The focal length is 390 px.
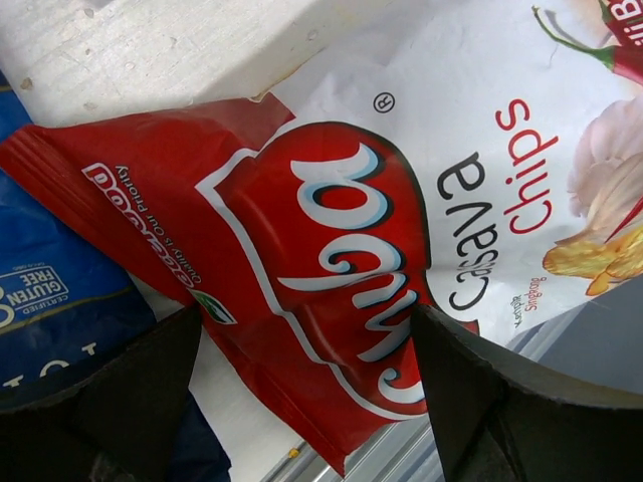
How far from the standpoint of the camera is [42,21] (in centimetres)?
11.0

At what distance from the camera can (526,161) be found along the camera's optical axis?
4.25 inches

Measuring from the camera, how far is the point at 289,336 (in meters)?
0.129

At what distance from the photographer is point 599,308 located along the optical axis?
304 millimetres

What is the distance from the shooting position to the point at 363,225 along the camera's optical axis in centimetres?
10.5

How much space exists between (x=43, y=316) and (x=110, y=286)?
2.0 centimetres

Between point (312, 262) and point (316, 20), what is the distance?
96 millimetres

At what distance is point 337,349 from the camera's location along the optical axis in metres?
0.133

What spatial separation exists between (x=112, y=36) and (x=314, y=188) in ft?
0.270

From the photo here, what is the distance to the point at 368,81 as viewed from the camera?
10.5cm

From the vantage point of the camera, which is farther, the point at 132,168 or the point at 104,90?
the point at 104,90

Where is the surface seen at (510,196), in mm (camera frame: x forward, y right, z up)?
(112, 52, 14)

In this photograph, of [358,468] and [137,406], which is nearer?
[137,406]

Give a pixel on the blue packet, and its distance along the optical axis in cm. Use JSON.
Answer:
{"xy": [50, 301], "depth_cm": 11.8}

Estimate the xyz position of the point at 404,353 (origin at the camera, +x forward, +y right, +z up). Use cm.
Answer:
(14.3, 2.8, -4.0)

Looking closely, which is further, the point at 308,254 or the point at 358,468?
the point at 358,468

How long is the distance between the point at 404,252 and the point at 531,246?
46 millimetres

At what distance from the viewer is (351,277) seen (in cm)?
11.2
